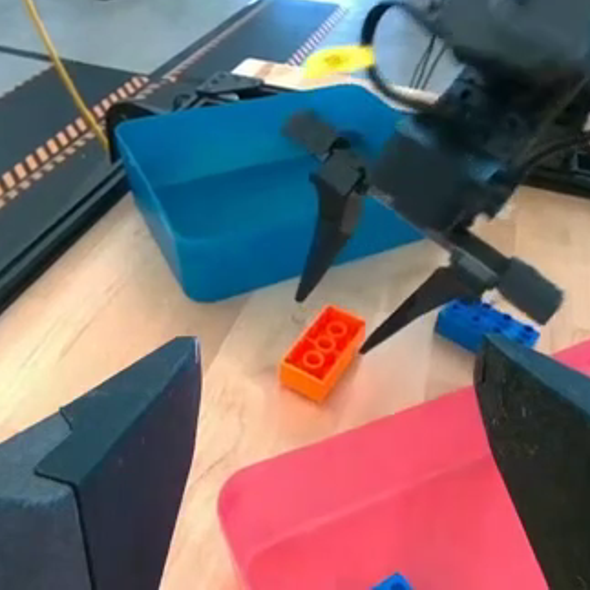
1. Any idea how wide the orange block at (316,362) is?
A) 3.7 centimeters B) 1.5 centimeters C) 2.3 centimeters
A
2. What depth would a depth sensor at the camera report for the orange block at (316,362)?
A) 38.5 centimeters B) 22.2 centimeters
A
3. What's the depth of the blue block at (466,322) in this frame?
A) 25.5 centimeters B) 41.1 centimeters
B
